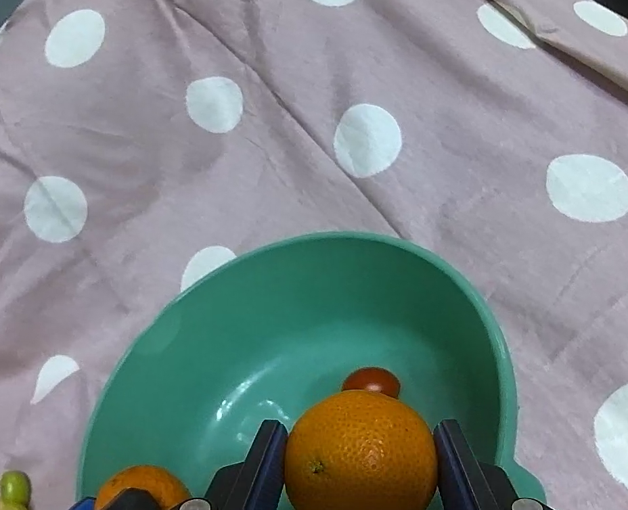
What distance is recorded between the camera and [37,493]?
0.955ft

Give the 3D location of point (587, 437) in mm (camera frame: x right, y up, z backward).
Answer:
(137, -88, -161)

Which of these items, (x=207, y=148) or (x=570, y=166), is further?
(x=207, y=148)

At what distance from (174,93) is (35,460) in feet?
1.26

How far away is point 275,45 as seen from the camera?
0.38m

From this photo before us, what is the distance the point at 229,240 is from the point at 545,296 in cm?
28.7

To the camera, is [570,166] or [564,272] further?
[570,166]

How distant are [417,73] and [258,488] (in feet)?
1.15

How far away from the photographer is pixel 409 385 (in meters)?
0.21

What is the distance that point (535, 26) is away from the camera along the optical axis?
297 millimetres

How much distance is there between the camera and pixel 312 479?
0.10 meters

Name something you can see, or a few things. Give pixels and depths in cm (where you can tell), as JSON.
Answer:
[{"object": "red cherry tomato", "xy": [370, 381]}, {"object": "mandarin", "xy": [143, 481], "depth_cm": 12.6}, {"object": "green bowl", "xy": [203, 360], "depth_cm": 24.1}]

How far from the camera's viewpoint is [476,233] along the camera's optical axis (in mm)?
287

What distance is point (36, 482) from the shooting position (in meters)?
0.30

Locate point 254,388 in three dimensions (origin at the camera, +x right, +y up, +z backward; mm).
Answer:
(-38, -81, -247)

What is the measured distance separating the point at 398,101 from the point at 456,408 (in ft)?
0.88

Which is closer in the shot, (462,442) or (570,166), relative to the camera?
(462,442)

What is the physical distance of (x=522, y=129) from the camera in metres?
0.29
